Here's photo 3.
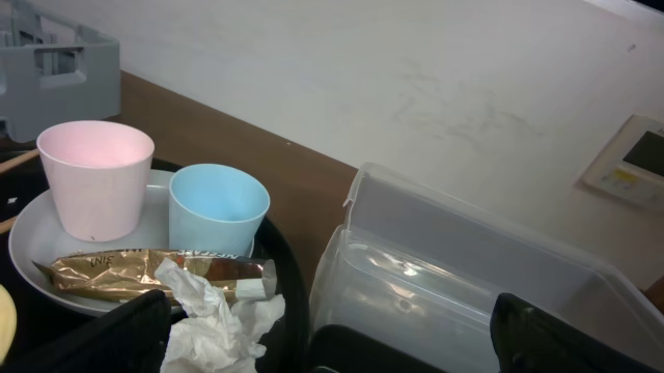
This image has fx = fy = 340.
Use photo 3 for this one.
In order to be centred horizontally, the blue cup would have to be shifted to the right.
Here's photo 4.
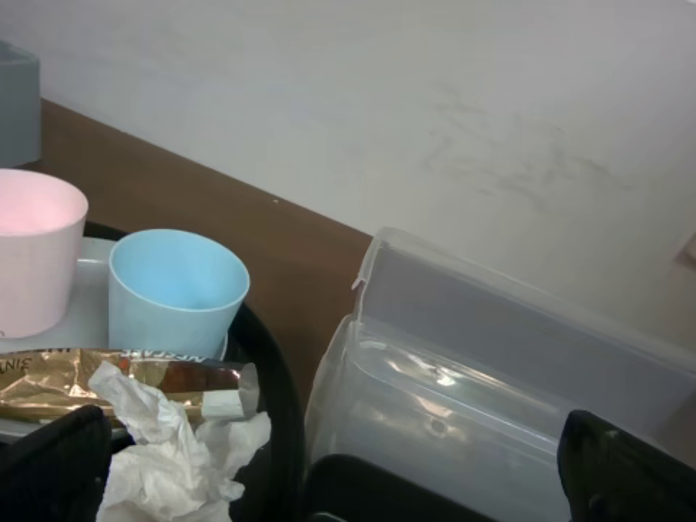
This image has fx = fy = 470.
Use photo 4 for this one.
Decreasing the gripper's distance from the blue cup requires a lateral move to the left.
